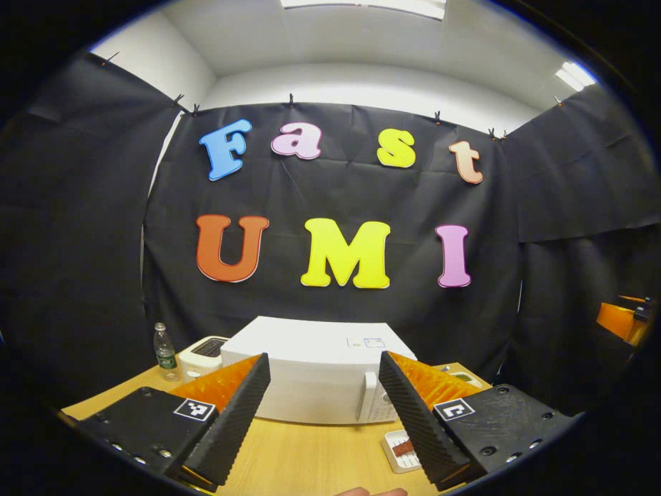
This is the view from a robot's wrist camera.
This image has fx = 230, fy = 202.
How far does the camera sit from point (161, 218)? I'd say 77.0 centimetres.
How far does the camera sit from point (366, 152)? I'd say 93.6 centimetres.
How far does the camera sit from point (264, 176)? I'd say 89.0 centimetres.
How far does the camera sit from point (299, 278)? I'd say 84.9 centimetres.
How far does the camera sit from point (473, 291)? I'd say 82.3 centimetres.
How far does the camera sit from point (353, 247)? I'd say 88.2 centimetres.
